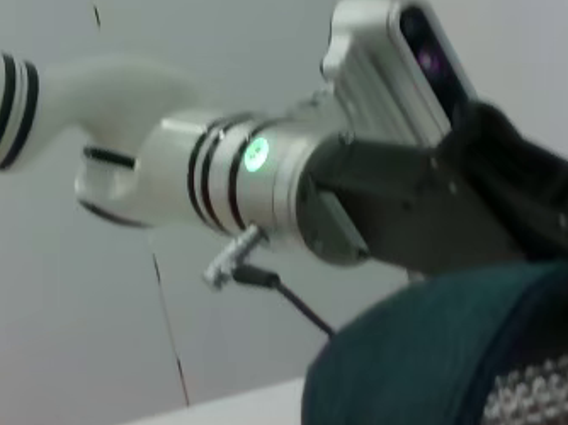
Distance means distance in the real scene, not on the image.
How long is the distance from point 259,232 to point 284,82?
3.565 ft

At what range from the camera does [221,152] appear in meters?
0.451

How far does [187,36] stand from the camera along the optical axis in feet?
4.861

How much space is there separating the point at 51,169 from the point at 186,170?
3.499ft

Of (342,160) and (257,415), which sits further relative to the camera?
(257,415)

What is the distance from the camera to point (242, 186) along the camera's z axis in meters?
0.437

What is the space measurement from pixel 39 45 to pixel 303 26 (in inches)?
15.08

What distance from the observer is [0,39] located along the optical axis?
1.452 meters

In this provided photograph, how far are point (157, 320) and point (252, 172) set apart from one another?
114.1cm

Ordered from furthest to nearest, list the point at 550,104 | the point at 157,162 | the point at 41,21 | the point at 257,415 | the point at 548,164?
the point at 41,21
the point at 550,104
the point at 257,415
the point at 157,162
the point at 548,164

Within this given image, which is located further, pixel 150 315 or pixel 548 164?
pixel 150 315

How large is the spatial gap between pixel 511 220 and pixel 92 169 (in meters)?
0.272

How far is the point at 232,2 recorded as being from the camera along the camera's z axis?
1.481 meters

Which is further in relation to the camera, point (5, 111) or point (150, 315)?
point (150, 315)

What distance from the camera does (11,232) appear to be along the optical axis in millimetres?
1502

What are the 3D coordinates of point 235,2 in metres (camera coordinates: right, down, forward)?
(-0.070, -0.305, 1.481)

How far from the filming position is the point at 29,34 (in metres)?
1.456

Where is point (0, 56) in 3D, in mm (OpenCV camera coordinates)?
(-142, -78, 508)

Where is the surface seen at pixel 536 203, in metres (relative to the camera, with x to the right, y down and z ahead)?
(0.078, -0.003, 0.327)

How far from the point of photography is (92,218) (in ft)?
4.964

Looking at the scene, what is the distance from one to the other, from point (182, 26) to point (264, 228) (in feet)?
3.572

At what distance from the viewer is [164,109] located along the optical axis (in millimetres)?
518

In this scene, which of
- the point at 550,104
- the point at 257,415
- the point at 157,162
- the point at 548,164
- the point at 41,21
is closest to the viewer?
the point at 548,164
